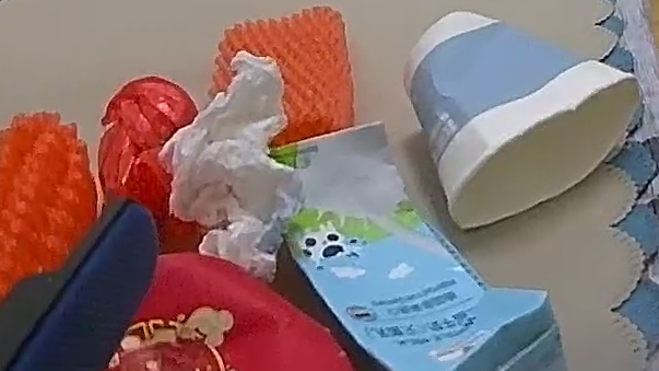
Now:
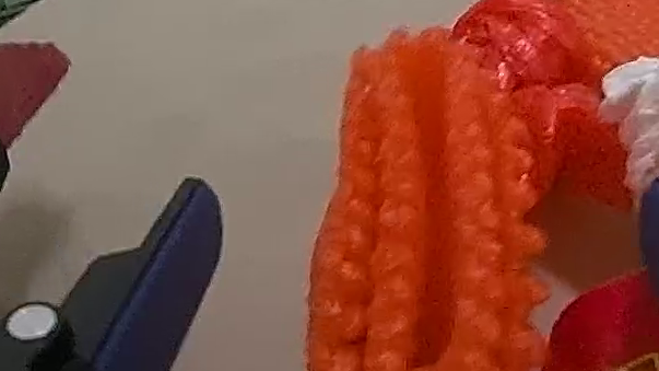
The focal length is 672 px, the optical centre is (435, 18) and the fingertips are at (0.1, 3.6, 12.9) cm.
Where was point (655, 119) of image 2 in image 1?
[176, 167]
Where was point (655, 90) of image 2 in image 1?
[177, 146]
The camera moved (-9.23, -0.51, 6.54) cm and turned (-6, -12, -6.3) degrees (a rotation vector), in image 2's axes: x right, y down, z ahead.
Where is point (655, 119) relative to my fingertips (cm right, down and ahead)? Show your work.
In image 1: (176, 167)
Lens distortion: too large to triangulate
Estimated depth ≈ 14.9 cm
Right of the camera ≈ 5.1 cm
Down from the camera ≈ 2.4 cm
Offset = (right, down, depth) - fingertips = (5.1, 2.4, 14.9) - (0.1, 3.6, 12.9) = (5.0, -1.2, 2.0) cm
Between the fingers? no
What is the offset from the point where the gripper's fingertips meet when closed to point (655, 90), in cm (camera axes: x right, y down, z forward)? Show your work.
In image 1: (177, 146)
Lens distortion: too large to triangulate
Estimated depth ≈ 15.2 cm
Right of the camera ≈ 5.2 cm
Down from the camera ≈ 1.7 cm
Offset = (right, down, depth) - fingertips = (5.2, 1.7, 15.2) - (0.1, 3.6, 12.9) = (5.1, -1.9, 2.3) cm
Between the fingers? no
